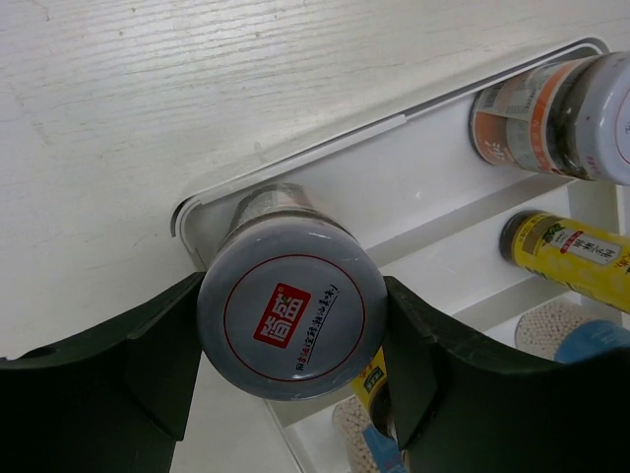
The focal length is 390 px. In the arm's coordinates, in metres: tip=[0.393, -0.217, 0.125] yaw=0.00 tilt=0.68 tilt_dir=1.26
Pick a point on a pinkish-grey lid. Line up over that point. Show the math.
Pinkish-grey lid: pixel (291, 304)
Spot straight below the gripper: (293, 283)
Gap right in the image ≈ -0.007 m
Gap up in the image ≈ 0.004 m
Image right, in the arm's axes = (cos(yaw), sin(yaw)) = (cos(0.00), sin(0.00)) = (1.000, 0.000)
Image up, in the arm's axes = (-sin(yaw), cos(yaw)) = (0.000, 1.000)
Move = gap right * image right + gap up * image up = -0.007 * (1.000, 0.000) + 0.004 * (0.000, 1.000) = (-0.007, 0.004) m
Goal = tip + move = (0.393, -0.217) + (-0.007, 0.004) = (0.386, -0.213) m
Distance to move = sqrt((-0.007)^2 + 0.004^2) = 0.008 m
Lined up before the move (within 0.02 m)? 0.008 < 0.02, so yes
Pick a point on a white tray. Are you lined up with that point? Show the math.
White tray: pixel (436, 206)
Spot straight below the gripper: (293, 283)
Gap right in the image ≈ 0.120 m
Gap up in the image ≈ 0.011 m
Image right, in the arm's axes = (cos(yaw), sin(yaw)) = (cos(0.00), sin(0.00)) = (1.000, 0.000)
Image up, in the arm's axes = (-sin(yaw), cos(yaw)) = (0.000, 1.000)
Move = gap right * image right + gap up * image up = 0.120 * (1.000, 0.000) + 0.011 * (0.000, 1.000) = (0.120, 0.011) m
Goal = tip + move = (0.393, -0.217) + (0.120, 0.011) = (0.513, -0.206) m
Distance to move = sqrt(0.120^2 + 0.011^2) = 0.121 m
Lined up (within 0.02 m)? 0.121 >= 0.02, so no
